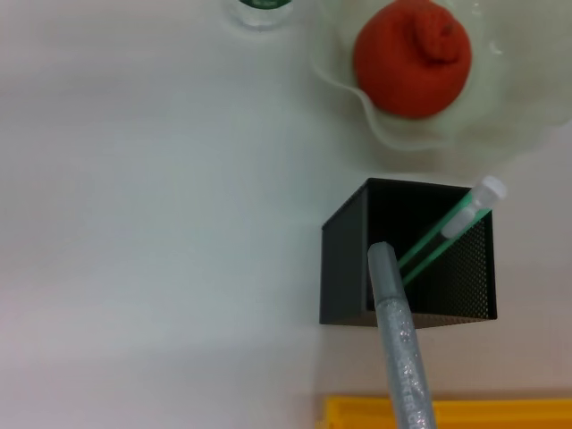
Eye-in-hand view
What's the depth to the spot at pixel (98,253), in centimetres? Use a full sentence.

From where the picture was taken, the spot at pixel (98,253) is about 36.0 cm away.

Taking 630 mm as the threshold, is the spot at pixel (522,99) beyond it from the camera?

no

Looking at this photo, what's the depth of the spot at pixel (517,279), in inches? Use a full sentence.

Along the camera's viewing axis, the spot at pixel (517,279) is 16.3 in out.

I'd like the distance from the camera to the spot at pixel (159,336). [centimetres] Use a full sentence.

The spot at pixel (159,336) has a depth from the camera of 35.4 cm.

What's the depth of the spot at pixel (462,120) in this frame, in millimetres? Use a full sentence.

From the viewpoint of this photo, the spot at pixel (462,120) is 433 mm away.

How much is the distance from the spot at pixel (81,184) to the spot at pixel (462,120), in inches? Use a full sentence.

The 3D distance between the spot at pixel (81,184) and the spot at pixel (462,120) comes to 11.4 in.

